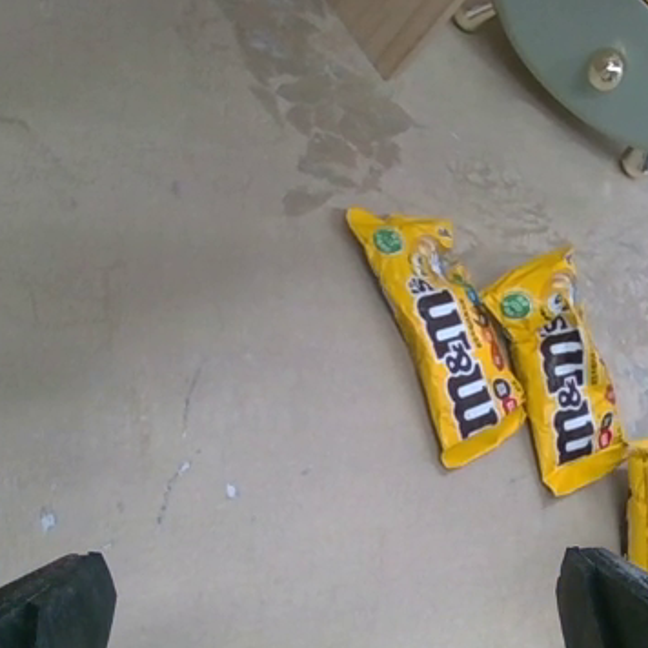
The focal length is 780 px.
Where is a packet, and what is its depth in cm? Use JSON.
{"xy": [470, 384], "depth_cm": 37.5}
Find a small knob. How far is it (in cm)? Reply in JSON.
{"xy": [608, 64], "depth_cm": 44.5}
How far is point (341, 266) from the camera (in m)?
0.378
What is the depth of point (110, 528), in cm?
28.5
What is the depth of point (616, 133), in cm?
49.0
